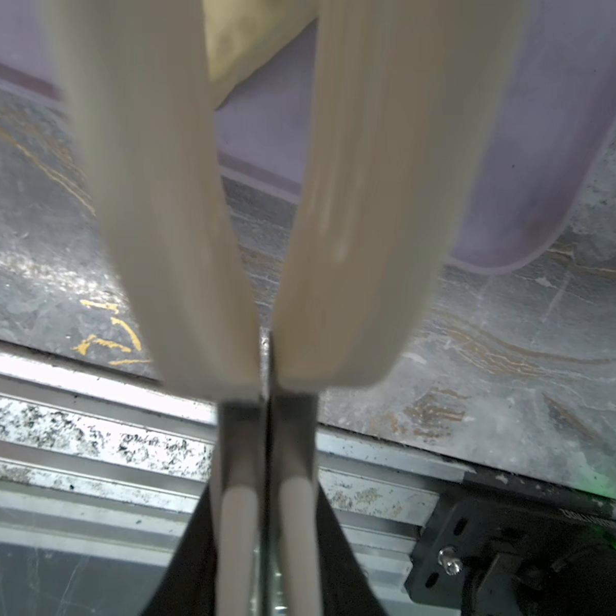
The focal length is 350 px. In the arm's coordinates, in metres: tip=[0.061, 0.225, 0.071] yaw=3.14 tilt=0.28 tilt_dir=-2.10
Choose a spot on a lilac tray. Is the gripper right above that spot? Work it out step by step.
Lilac tray: at (588, 43)
Going straight down, the gripper lands at: (258, 383)
Gap right in the image: about 0.133 m
Gap up in the image: about 0.134 m
Image right, in the arm's axes = (cos(yaw), sin(yaw)) = (cos(3.14), sin(3.14)) = (-1.000, 0.002)
Image up, in the arm's axes = (-sin(yaw), cos(yaw)) = (-0.002, -1.000)
Move = gap right * image right + gap up * image up = 0.133 * (-1.000, 0.002) + 0.134 * (-0.002, -1.000) = (-0.133, -0.134) m
Goal = tip + move = (0.061, 0.225) + (-0.133, -0.134) = (-0.072, 0.091) m
Length of the move = sqrt((-0.133)^2 + (-0.134)^2) = 0.189 m
Lined up (within 0.02 m)? 0.189 >= 0.02, so no
